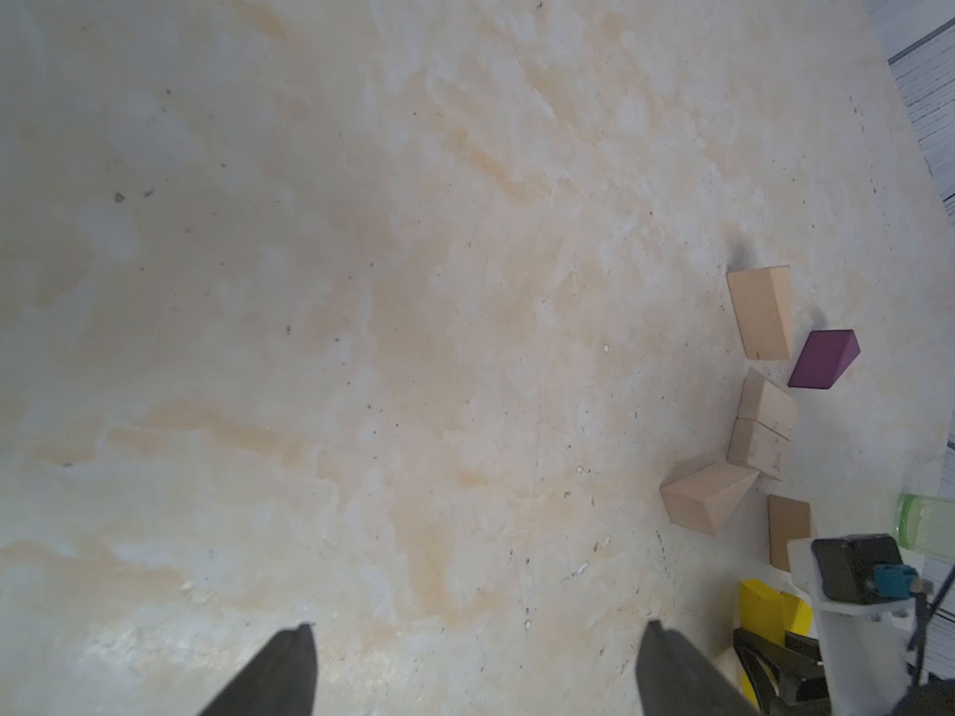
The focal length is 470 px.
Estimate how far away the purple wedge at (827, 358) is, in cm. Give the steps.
Actual size ~ 5.3 cm
Edges: (814, 389), (840, 330)
Size in the image = sqrt((840 - 814)**2 + (389 - 330)**2) = 64 px
Distance = focal length * actual size / size in the image = 470 * 5.3 / 64 = 38.9 cm
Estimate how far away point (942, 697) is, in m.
0.192
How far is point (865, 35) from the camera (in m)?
0.435
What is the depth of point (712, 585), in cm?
33.2
